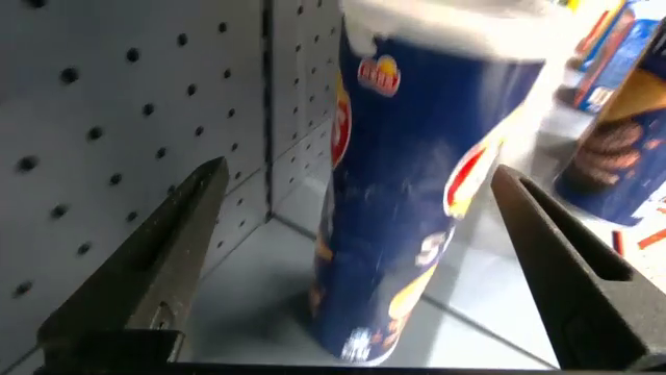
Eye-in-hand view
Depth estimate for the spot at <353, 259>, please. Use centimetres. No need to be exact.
Its depth is about 15 cm.
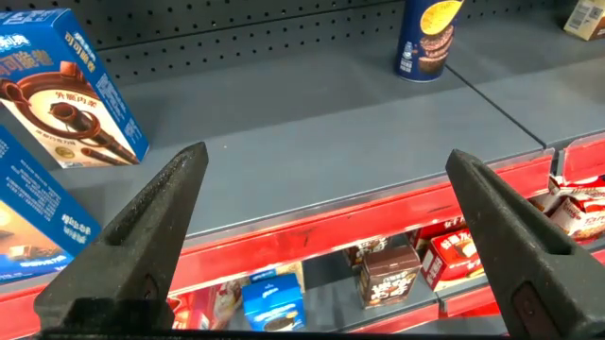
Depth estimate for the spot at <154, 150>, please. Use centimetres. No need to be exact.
Its depth is about 33 cm.
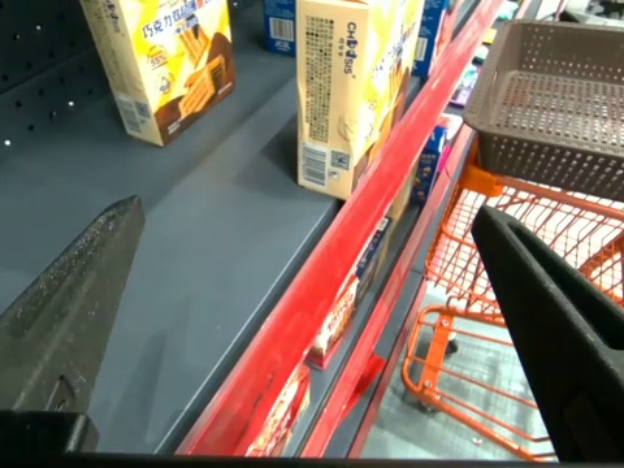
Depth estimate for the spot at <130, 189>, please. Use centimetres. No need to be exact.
Its depth is about 34 cm.
